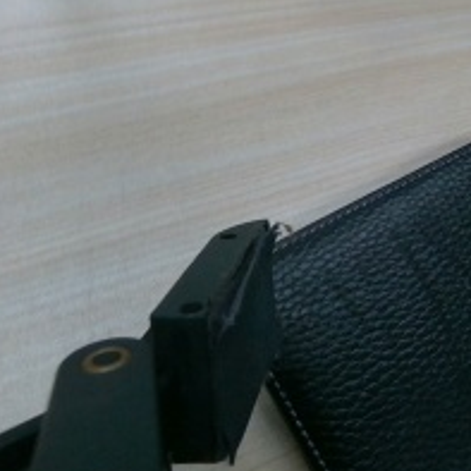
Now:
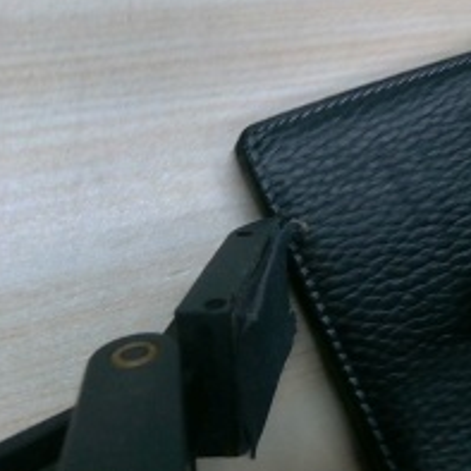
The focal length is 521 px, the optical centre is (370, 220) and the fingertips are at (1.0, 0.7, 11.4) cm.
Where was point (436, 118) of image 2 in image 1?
[371, 241]
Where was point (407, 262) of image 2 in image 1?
[360, 365]
